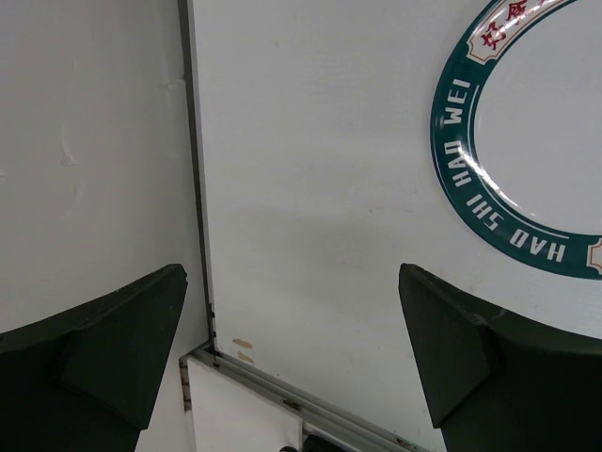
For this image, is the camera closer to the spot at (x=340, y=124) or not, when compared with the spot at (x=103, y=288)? Yes
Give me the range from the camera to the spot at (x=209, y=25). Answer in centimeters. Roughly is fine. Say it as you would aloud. Thirty-five centimetres
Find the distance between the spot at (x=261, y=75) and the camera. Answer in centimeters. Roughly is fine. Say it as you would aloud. Thirty-three centimetres
